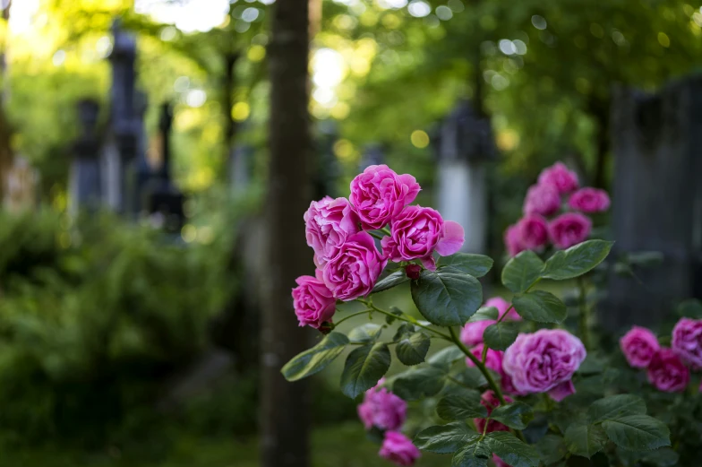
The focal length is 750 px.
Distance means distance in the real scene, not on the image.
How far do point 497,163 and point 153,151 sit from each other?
1064 centimetres

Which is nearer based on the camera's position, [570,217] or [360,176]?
[360,176]

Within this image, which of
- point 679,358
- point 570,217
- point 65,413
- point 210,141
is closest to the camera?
point 679,358

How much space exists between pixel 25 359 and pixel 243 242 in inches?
91.8

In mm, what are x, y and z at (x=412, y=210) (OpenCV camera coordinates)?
(100, -38, 1216)

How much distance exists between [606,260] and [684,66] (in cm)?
271

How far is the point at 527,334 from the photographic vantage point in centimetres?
164

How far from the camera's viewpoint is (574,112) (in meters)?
9.82

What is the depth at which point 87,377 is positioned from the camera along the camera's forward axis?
575 cm

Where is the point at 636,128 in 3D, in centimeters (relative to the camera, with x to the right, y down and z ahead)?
(192, -71, 502)

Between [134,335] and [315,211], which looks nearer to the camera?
[315,211]

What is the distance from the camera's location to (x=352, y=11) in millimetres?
11180

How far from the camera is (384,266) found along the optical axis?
1.23 meters

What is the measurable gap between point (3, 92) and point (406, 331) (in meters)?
12.9

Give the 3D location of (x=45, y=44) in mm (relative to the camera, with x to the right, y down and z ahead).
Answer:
(-3993, -2467, 9734)

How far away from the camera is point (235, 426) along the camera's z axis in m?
5.79

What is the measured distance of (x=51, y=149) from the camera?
29.2 metres

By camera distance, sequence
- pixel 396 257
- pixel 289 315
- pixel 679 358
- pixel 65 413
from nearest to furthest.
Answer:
pixel 396 257
pixel 679 358
pixel 289 315
pixel 65 413

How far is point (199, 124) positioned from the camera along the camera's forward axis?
871 inches

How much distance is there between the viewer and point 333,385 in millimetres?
6461

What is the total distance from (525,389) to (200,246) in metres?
5.87

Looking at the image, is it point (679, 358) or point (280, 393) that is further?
point (280, 393)

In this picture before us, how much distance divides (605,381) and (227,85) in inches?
493
